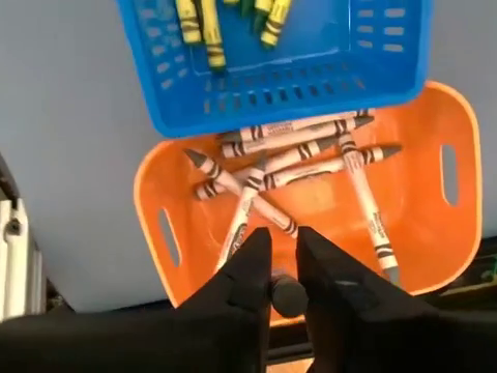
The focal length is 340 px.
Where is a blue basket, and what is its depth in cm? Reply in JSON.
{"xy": [345, 63], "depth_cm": 17.2}
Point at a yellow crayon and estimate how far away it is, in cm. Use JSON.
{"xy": [269, 36], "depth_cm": 16.8}
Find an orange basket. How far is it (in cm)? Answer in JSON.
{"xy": [433, 226], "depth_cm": 18.6}
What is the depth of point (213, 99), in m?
0.159
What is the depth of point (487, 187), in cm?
22.3
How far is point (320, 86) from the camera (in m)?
0.154
